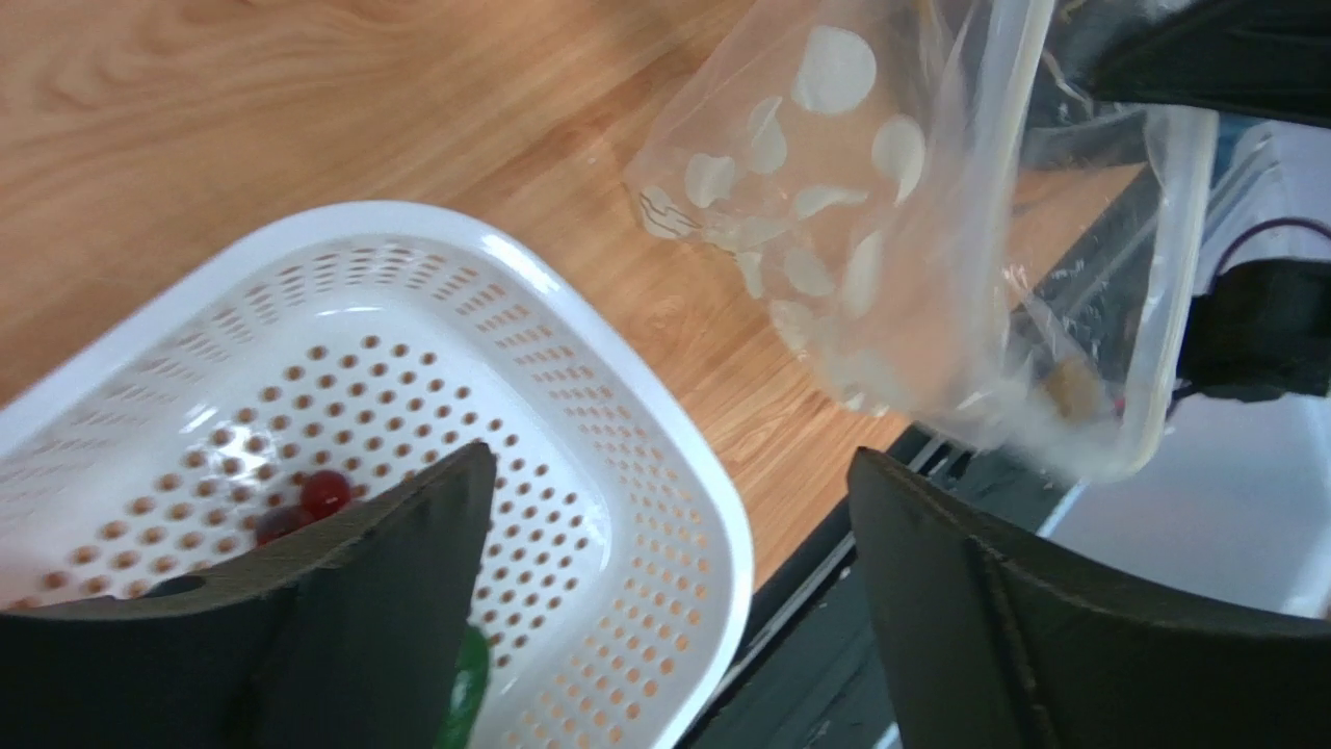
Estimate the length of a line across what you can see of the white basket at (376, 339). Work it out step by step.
Real size ≈ 23.6 cm
Opposite edges: (72, 360), (752, 566)
Size in pixels = √((752 - 72)² + (566 - 360)²) = 711 px
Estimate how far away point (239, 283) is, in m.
0.195
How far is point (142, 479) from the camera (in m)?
0.253
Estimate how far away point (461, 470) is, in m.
0.126
